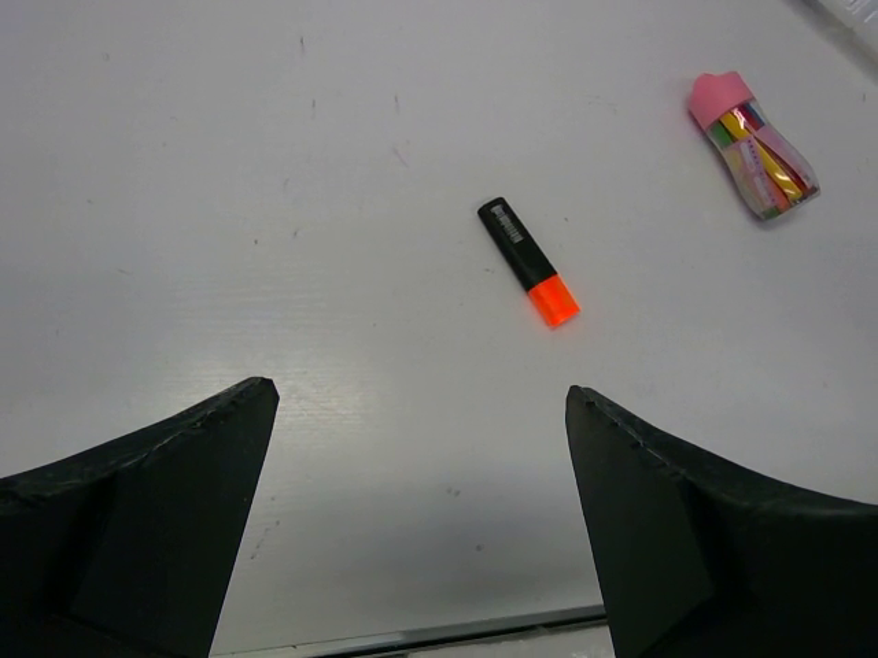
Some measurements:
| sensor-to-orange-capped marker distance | 0.390 m |
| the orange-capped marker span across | 0.024 m |
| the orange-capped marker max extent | 0.106 m |
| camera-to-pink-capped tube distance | 0.415 m |
